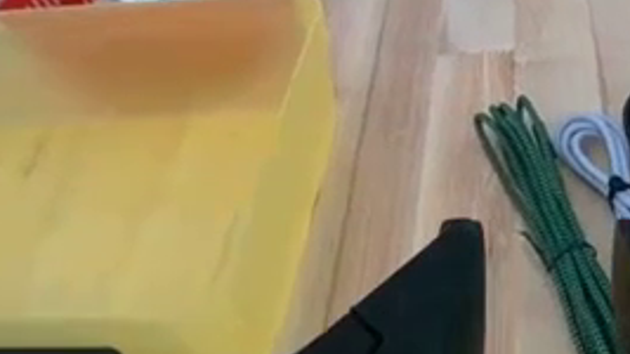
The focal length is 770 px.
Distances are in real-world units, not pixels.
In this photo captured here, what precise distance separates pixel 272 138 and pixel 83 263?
126 mm

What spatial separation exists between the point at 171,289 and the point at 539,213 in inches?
6.43

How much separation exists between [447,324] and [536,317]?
0.236 metres

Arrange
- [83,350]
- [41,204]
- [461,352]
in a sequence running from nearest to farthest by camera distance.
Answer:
[461,352]
[83,350]
[41,204]

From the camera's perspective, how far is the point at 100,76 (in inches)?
17.38

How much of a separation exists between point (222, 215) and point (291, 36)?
9.3 cm

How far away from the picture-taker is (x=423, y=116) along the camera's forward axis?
392 millimetres

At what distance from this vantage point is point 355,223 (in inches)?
13.96

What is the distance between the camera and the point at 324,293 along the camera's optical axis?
332mm

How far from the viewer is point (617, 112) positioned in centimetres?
35.7

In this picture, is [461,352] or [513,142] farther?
[513,142]

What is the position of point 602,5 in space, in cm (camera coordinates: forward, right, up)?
(41.8, 16.6, 9.9)

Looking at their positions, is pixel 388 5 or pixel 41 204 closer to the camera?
pixel 41 204

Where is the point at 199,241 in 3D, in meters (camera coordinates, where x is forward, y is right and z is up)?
(0.372, -0.050, -0.029)

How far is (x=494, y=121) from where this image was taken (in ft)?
1.166

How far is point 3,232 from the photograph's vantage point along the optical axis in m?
0.411

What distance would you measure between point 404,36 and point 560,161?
13.9cm

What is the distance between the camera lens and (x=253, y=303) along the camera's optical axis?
0.290 m

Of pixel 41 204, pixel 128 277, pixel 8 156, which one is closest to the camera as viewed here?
pixel 128 277

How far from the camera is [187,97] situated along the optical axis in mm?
438

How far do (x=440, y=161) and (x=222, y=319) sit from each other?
14.3 centimetres

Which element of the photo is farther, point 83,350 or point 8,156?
point 8,156

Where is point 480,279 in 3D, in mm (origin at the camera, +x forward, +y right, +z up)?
(89, 20, -12)
